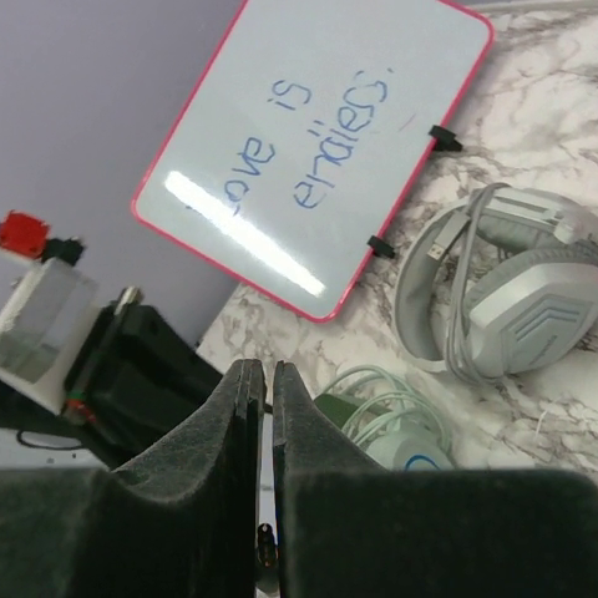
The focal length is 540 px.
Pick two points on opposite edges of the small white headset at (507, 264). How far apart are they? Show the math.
True span ≈ 16.2 cm
Edges: (484, 382), (522, 189)
Span in pixels = √((522 − 484)² + (382 − 189)²) = 197 px
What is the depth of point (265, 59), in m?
0.676
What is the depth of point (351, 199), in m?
0.656
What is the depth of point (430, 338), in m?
0.540
